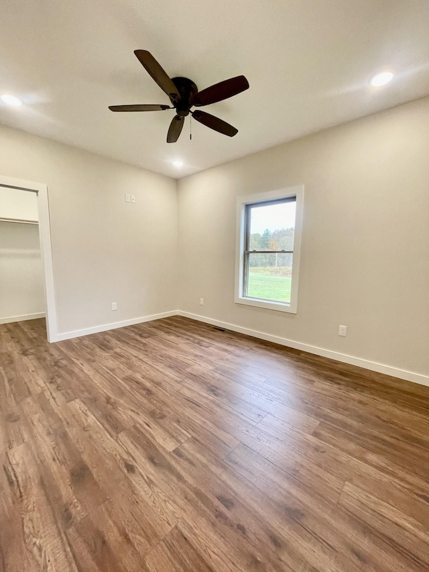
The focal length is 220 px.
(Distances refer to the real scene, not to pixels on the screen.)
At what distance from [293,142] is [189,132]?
1345 mm

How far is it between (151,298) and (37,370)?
2118 mm

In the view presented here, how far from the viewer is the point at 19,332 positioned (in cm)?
365

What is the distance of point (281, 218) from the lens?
10.5 feet

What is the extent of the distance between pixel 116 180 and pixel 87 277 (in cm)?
165

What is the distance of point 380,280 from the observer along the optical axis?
239 centimetres

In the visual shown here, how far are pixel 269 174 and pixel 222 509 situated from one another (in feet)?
11.4

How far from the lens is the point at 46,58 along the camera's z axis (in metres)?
1.73

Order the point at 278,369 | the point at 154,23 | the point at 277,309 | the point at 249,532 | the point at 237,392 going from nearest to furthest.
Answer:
the point at 249,532 < the point at 154,23 < the point at 237,392 < the point at 278,369 < the point at 277,309

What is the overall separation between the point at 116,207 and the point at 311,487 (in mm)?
4031

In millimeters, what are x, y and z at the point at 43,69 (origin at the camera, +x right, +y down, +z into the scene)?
(-1407, -1778, 1828)

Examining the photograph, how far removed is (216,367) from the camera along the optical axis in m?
2.55

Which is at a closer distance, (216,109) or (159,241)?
(216,109)

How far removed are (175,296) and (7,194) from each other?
3464 mm

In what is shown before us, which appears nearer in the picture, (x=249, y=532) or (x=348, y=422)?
(x=249, y=532)

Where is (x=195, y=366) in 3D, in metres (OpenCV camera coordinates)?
(-0.22, 0.93, 2.56)

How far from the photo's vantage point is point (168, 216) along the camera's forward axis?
4391mm

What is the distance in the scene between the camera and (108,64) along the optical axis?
1773mm

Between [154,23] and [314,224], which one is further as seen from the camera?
[314,224]

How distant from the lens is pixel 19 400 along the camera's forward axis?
192 cm

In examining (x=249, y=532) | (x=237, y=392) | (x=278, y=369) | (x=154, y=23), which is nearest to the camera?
(x=249, y=532)

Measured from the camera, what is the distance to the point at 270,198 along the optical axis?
3.19 m

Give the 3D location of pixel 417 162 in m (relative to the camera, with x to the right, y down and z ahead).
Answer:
(1.96, -1.19, 2.14)
